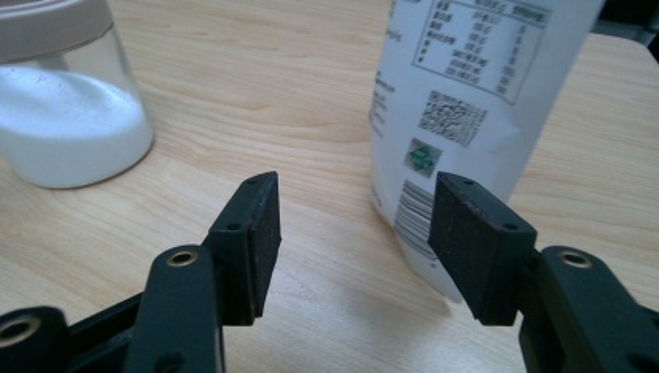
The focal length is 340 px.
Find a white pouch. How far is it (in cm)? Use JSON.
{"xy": [479, 55], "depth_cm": 10.9}
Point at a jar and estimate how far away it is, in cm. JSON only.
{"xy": [76, 131], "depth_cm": 17.3}
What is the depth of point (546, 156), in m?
0.234
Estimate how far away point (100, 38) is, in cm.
16.4
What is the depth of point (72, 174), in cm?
18.4
